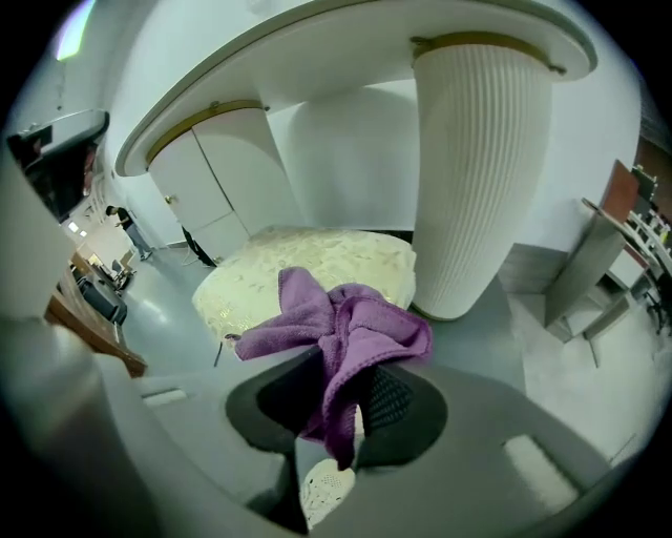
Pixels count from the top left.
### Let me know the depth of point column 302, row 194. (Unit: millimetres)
771 mm

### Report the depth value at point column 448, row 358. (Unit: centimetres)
42.2 cm

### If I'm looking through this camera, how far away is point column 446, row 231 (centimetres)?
31.5 cm

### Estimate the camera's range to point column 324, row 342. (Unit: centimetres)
10.1 cm

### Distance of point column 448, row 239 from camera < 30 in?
Yes

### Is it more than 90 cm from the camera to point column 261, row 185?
No

